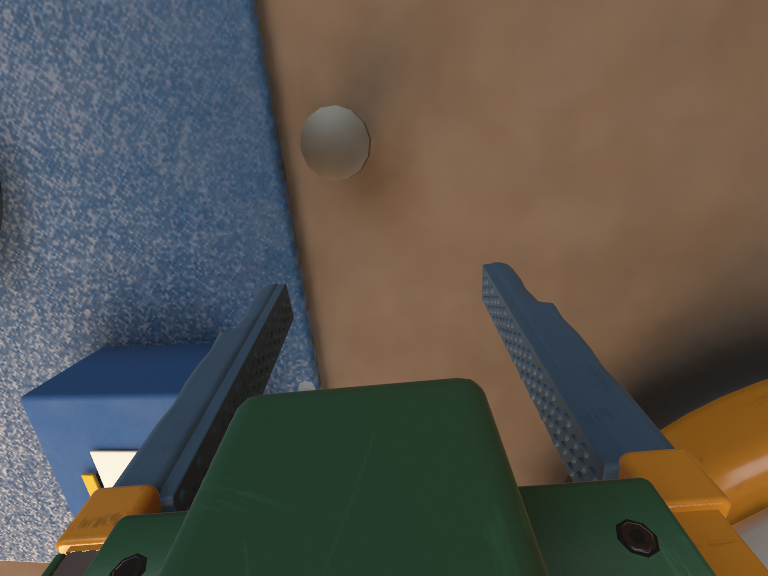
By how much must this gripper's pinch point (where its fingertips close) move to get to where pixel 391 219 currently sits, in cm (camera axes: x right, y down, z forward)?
(0.5, -5.4, 13.8)

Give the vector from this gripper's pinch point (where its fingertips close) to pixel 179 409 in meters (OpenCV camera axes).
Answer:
(-0.051, 0.029, -0.069)

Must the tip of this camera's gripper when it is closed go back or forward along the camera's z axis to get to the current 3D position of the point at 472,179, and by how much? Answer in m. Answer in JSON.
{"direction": "forward", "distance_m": 0.121}

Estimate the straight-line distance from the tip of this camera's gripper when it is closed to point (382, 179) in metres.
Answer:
0.153

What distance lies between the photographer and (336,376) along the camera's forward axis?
360mm

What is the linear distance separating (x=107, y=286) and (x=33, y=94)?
0.491 ft

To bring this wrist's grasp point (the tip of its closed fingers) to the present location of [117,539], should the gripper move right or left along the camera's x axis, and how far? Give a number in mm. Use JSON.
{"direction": "left", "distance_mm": 39}

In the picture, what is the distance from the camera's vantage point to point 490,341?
33.1cm

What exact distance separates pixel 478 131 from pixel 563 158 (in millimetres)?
62

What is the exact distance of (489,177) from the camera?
288 mm

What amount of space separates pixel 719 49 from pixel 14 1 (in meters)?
0.463

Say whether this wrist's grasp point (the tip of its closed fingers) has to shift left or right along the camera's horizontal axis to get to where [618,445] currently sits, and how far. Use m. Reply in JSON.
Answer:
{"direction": "right", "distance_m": 0.044}

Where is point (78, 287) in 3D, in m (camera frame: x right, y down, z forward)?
(-0.263, 0.000, 0.343)

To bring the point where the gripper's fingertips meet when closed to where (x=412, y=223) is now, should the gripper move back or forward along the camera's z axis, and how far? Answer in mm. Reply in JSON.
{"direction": "forward", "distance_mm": 137}

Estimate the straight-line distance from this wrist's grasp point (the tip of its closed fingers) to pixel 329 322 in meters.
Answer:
0.182

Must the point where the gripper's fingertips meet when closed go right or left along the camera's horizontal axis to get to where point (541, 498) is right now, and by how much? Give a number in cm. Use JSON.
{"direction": "right", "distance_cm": 2.2}

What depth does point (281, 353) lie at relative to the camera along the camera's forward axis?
34.2 centimetres

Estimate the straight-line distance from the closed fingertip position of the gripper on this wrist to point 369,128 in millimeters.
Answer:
165

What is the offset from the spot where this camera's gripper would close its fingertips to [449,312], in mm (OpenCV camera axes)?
(53, 19, 158)

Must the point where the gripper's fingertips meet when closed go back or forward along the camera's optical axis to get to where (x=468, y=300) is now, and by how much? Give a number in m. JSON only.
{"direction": "forward", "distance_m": 0.152}
